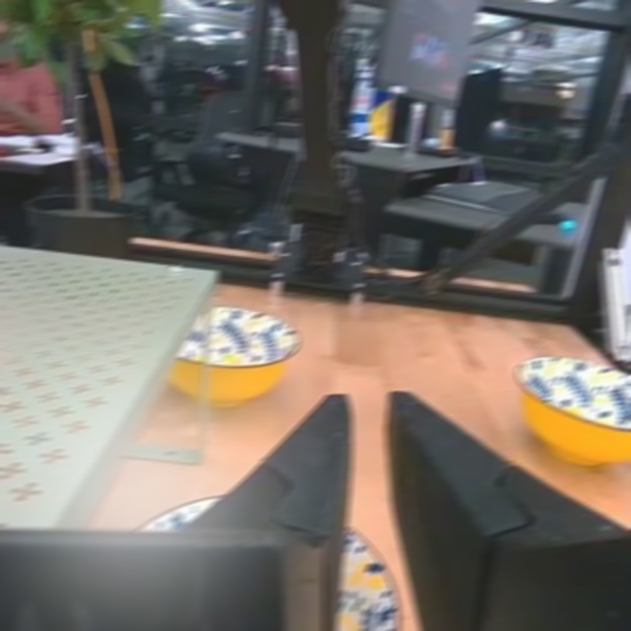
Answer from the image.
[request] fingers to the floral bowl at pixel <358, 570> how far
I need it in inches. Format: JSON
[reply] {"estimate_in": 6.8}
